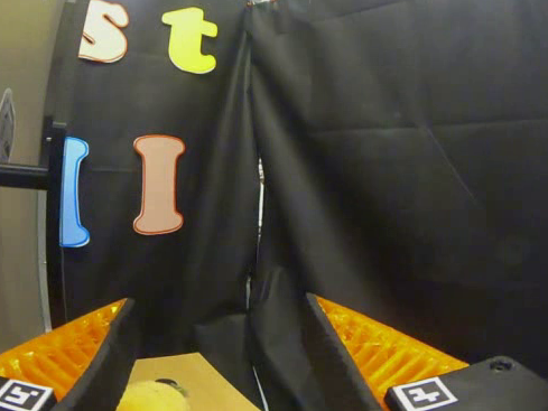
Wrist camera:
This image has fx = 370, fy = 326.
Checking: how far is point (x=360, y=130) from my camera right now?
approx. 0.884 meters

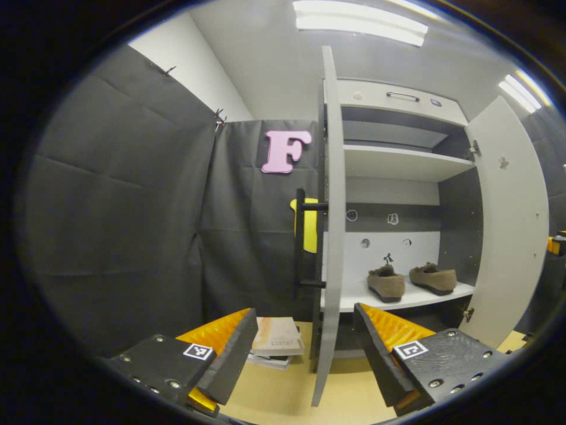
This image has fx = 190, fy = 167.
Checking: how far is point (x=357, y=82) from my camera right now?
approx. 0.456 meters

